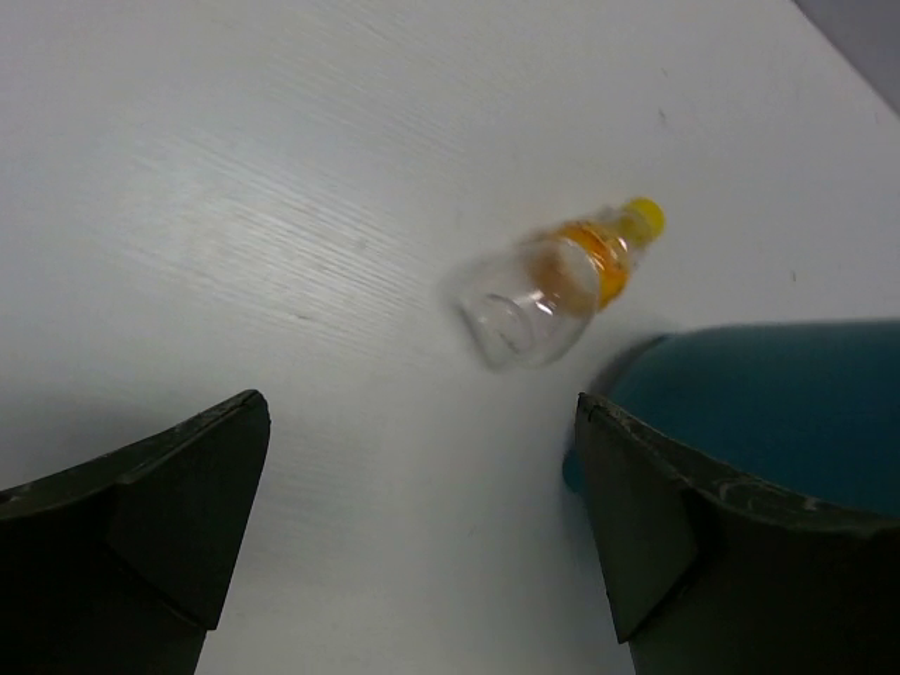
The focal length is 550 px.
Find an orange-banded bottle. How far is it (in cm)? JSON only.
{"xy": [556, 279], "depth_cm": 30.5}
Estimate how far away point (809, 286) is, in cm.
50.1
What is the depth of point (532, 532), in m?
0.37
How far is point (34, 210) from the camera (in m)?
0.24
